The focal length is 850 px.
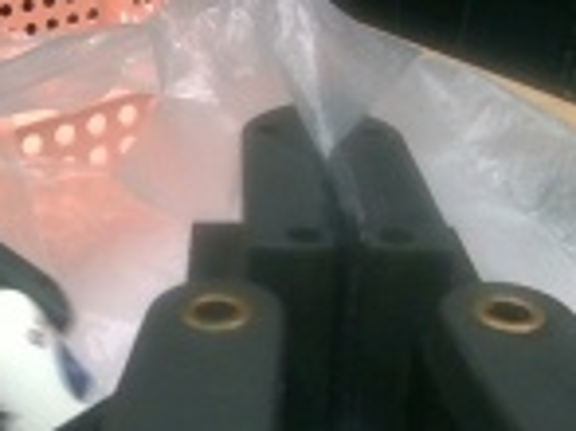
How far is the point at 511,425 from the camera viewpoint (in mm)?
62

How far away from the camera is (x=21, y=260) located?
20.0 centimetres

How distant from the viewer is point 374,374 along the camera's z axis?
83mm

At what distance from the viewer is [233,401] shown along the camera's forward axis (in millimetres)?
63

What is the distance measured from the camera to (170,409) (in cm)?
6.2

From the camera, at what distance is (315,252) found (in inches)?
3.18

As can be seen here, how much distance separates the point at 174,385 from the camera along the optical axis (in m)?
0.064

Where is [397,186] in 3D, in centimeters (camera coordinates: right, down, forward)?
(1.2, -0.3, 9.2)

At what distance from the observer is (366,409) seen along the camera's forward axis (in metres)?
0.084

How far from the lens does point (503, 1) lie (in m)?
1.745
